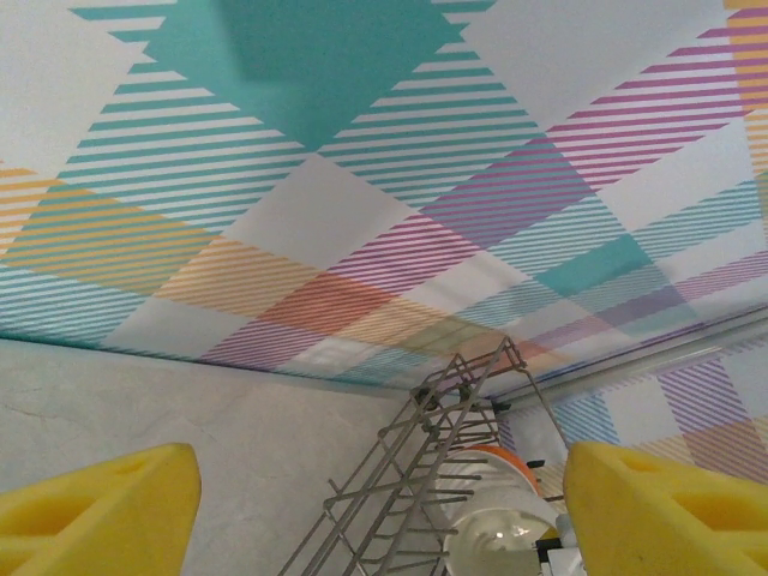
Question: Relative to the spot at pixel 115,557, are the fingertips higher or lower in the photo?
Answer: higher

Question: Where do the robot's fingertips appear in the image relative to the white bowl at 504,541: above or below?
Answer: above

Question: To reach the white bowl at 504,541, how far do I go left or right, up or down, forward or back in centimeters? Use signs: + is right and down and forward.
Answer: (11.9, 33.3, 22.3)

